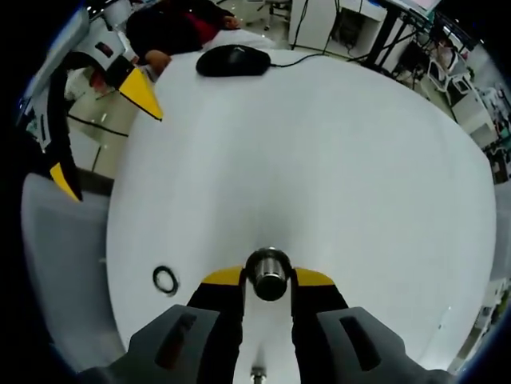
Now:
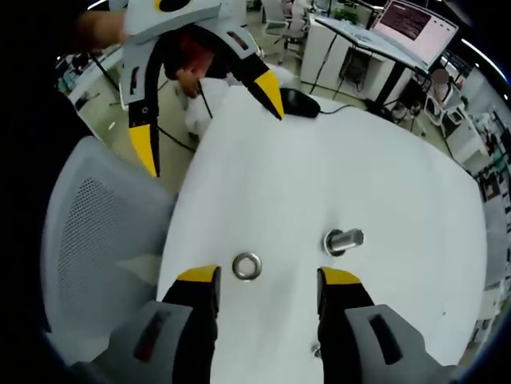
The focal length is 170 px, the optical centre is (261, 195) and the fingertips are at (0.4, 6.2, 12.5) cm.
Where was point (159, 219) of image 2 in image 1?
[99, 223]
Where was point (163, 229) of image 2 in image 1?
[104, 233]
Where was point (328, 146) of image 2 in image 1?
[277, 107]
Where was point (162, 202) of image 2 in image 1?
[97, 209]
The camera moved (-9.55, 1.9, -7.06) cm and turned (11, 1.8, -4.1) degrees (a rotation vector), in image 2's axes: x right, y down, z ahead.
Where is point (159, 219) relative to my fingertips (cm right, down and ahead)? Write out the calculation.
In image 1: (99, 223)
Lens distortion: too large to triangulate
Depth ≈ 20.9 cm
Right of the camera ≈ -14.6 cm
Down from the camera ≈ 3.4 cm
Offset = (right, down, depth) - fingertips = (-14.6, 3.4, 20.9) - (0.4, 6.2, 12.5) = (-15.0, -2.8, 8.4) cm
Would closing now pinch that exact spot? no
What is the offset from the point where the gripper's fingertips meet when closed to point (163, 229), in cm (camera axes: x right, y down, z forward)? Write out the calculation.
In image 1: (104, 233)
Lens distortion: too large to triangulate
Depth ≈ 21.5 cm
Right of the camera ≈ -14.4 cm
Down from the camera ≈ 4.9 cm
Offset = (right, down, depth) - fingertips = (-14.4, 4.9, 21.5) - (0.4, 6.2, 12.5) = (-14.8, -1.3, 9.0) cm
Would closing now pinch that exact spot? no
